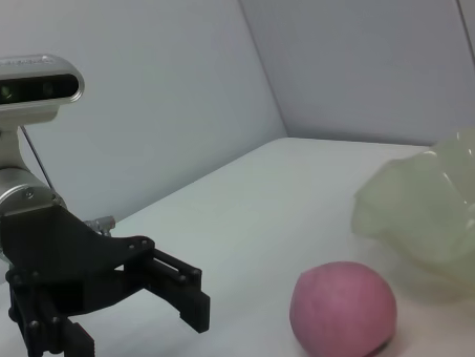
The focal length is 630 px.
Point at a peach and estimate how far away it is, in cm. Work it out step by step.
Position in the image: (343, 312)
Edge pixels: (289, 314), (396, 314)
Span in the image = 396 - 289 = 107 px
Actual span ≈ 6.4 cm
Depth = focal length × actual span / span in the image = 630 × 6.4 / 107 = 37.7 cm
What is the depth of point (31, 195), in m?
0.405
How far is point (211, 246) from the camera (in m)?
0.673
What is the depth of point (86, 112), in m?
0.874
